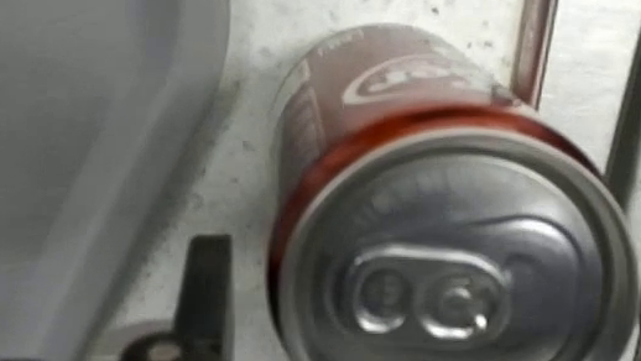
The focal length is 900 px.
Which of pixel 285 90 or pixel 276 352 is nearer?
pixel 285 90

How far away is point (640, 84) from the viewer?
23.5cm

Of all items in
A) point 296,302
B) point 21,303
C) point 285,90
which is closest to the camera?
point 296,302

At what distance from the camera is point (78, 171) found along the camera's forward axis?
23.0 cm

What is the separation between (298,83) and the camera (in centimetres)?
20.2

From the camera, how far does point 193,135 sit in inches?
9.10

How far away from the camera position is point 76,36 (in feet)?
0.720

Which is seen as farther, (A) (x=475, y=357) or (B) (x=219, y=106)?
(B) (x=219, y=106)

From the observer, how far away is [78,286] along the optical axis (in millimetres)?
227

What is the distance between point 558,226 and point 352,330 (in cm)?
3.5

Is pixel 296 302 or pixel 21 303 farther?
pixel 21 303

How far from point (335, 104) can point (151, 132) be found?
7.1 centimetres

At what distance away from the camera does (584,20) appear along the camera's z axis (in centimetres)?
22.7

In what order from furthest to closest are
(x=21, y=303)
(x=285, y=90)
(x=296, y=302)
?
(x=21, y=303), (x=285, y=90), (x=296, y=302)

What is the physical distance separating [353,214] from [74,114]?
0.115 meters

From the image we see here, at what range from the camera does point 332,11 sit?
0.224m

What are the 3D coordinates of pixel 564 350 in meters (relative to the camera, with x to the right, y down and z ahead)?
(0.037, 0.026, 0.142)

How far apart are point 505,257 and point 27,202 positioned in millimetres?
141

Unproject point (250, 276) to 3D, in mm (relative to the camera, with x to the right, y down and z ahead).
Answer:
(-19, 26, 244)

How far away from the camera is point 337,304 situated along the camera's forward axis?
0.452 ft

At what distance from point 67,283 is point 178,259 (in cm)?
3.0

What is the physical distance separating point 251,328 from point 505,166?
0.425ft

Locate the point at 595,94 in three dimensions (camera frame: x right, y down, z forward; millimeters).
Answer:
(70, -22, 233)
